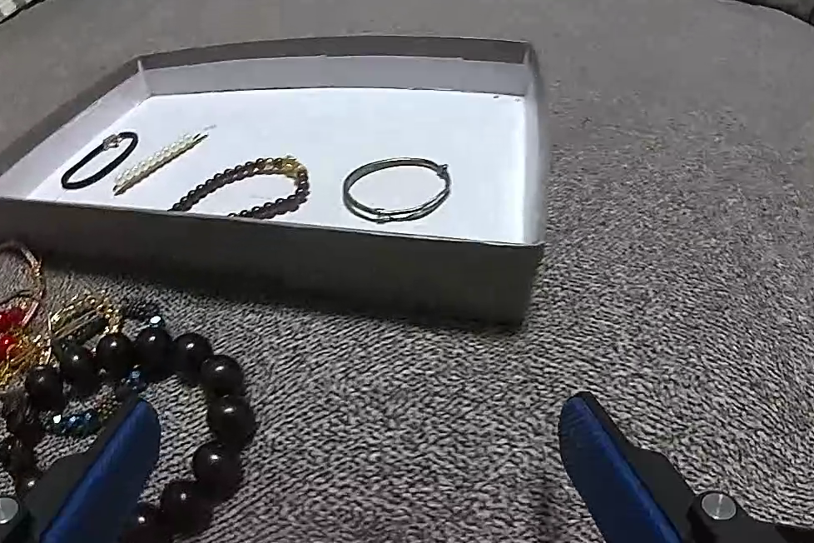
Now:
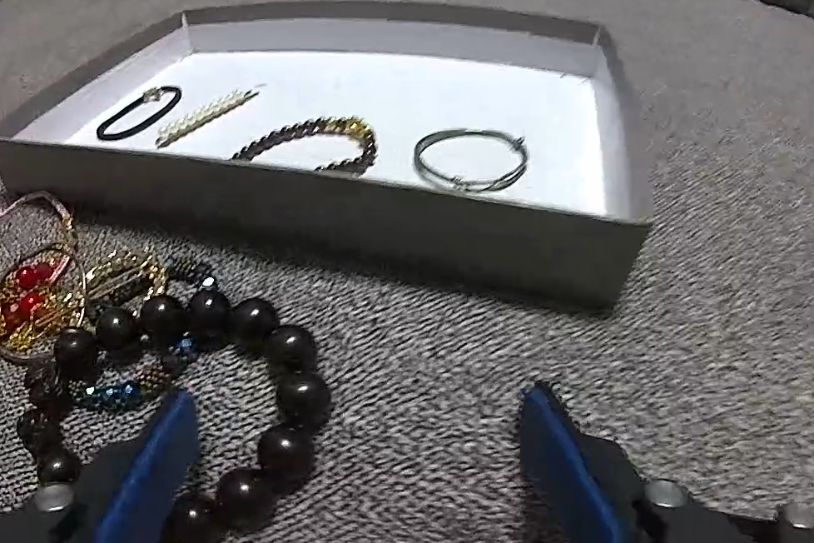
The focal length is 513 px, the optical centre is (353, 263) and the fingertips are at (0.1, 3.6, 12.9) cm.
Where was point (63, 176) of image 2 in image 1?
[31, 227]
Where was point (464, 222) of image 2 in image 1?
[375, 255]
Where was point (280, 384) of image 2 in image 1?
[211, 407]
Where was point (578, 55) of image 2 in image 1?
[510, 75]
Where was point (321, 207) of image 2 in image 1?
[252, 248]
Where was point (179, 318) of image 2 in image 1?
[128, 353]
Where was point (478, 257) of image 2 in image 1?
[390, 285]
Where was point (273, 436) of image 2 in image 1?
[205, 452]
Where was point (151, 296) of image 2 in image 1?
[106, 335]
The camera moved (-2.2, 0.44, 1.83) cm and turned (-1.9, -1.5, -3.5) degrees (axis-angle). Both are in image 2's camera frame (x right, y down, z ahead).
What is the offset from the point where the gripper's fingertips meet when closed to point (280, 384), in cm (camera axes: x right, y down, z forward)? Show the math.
Match in image 1: (211, 407)
Lens distortion: too large to triangulate
Depth ≈ 12.7 cm
Right of the camera = (x - centre x) · depth / focal length = (280 - 353) · 12.7 / 513 = -1.8 cm
Down from the camera = (y - centre y) · depth / focal length = (384 - 263) · 12.7 / 513 = 3.0 cm
From the fingertips = (right, down, depth) - fingertips = (-1.8, 3.0, 12.7) - (0.1, 3.6, 12.9) = (-1.9, -0.6, -0.2) cm
Would the fingertips close on that exact spot? yes
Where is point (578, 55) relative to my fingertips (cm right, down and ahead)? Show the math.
Match in image 1: (510, 75)
Lens distortion: too large to triangulate
Depth ≈ 26.1 cm
Right of the camera ≈ 13.2 cm
Down from the camera ≈ -12.1 cm
From the fingertips = (right, down, depth) - fingertips = (13.2, -12.1, 26.1) - (0.1, 3.6, 12.9) = (13.1, -15.7, 13.2) cm
Would the fingertips close on that exact spot? no
